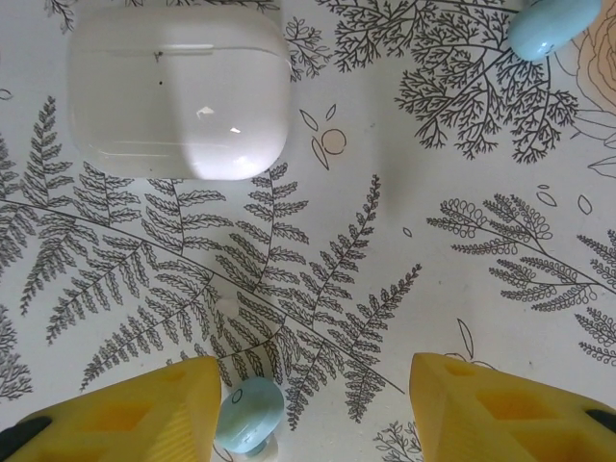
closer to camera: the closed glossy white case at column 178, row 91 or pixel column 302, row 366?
The closed glossy white case at column 178, row 91
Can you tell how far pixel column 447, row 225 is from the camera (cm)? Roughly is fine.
Roughly 11 cm
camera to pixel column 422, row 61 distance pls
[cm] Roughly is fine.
Roughly 11 cm
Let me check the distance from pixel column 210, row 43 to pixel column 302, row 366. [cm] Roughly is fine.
Roughly 9 cm
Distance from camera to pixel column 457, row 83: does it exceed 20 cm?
Nope
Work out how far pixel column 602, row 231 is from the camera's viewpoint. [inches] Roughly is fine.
Roughly 4 in
